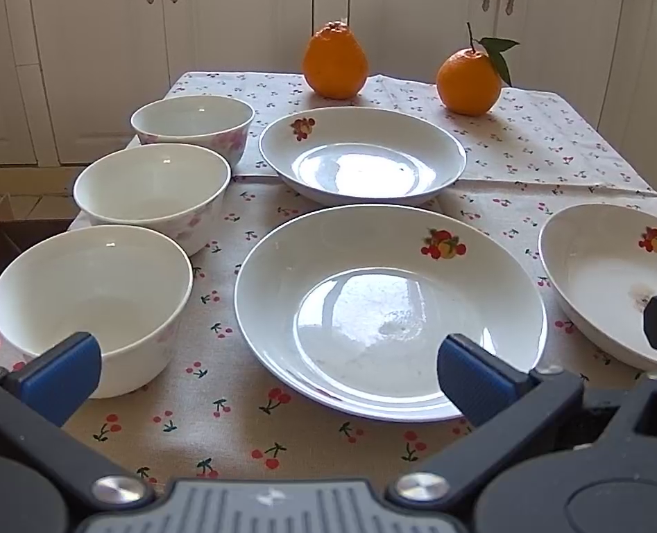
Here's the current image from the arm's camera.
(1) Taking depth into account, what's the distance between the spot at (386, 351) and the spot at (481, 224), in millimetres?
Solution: I get 170 millimetres.
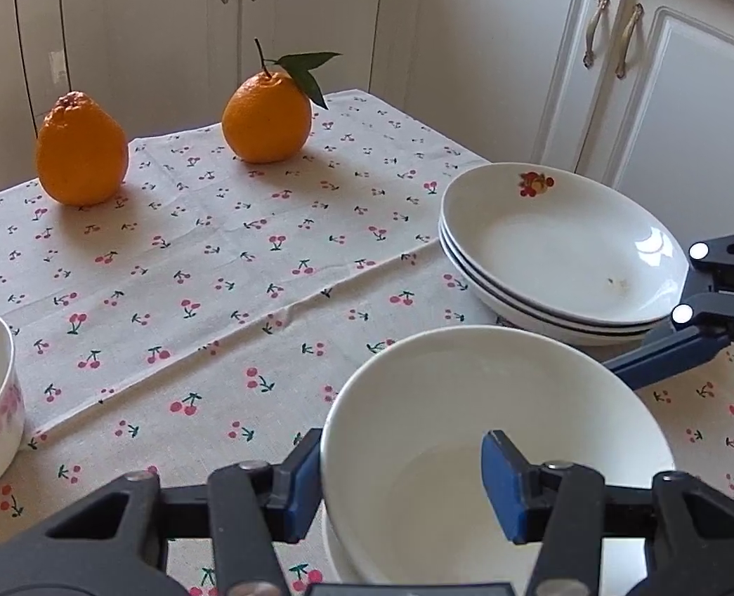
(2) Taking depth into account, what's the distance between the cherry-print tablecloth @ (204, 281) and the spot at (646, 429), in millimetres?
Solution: I get 277 millimetres.
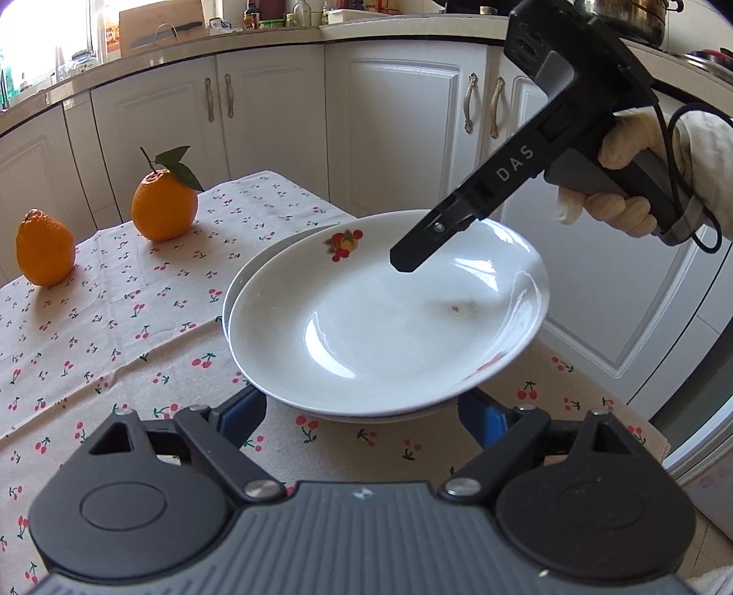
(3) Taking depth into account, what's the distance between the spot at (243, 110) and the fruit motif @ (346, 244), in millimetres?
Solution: I get 937 millimetres.
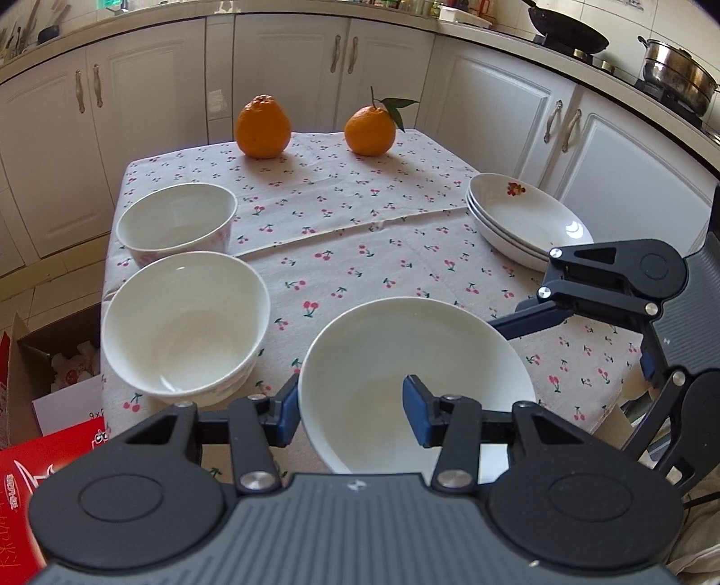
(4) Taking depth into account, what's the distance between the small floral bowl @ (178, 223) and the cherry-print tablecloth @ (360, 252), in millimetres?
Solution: I get 183 millimetres.
